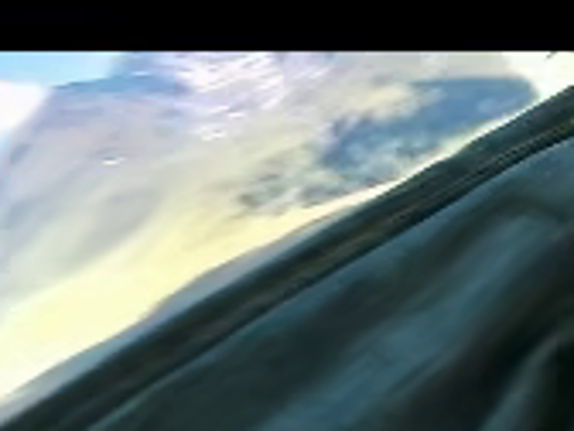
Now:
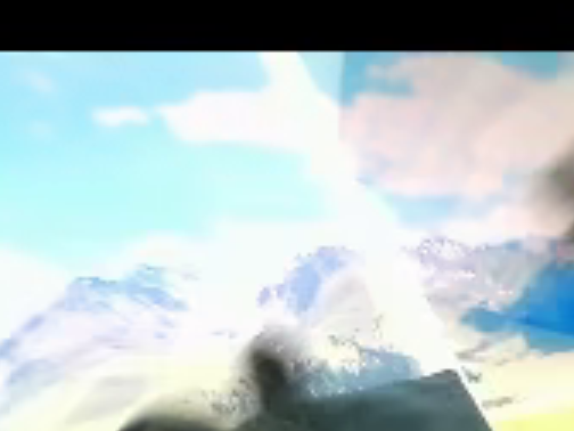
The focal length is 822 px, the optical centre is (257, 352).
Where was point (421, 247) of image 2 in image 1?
out of view
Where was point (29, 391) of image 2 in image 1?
[20, 236]
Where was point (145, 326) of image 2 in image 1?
[135, 127]
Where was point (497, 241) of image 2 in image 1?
out of view
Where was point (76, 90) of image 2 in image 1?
out of view
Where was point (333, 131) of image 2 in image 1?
out of view
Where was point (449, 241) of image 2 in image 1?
out of view
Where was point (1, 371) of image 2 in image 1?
out of view
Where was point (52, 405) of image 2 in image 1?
[50, 244]
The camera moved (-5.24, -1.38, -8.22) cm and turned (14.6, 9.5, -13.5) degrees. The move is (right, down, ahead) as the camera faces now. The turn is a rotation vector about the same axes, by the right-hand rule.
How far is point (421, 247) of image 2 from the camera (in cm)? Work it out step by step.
In image 1: out of view, so can't triangulate
Estimated depth ≈ 66.7 cm
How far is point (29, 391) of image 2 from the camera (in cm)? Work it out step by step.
In image 1: (20, 236)
Lens distortion: small
With the camera's turn undone = (20, 236) rotated by (-14.6, -9.5, 13.5) degrees = (-121, 373)
Parallax in x = -121 - 29 = -150 px
Pixels from centre = -121 - 257 = -378 px
Depth = (focal length × move right - pixels from centre × move ahead) / parallax = (822 × (-5.24) - (-378) × (-8.22)) / (-150) = (-4307.28 - 3107.16) / (-150) = -7414.44 / (-150) = 49.4 cm
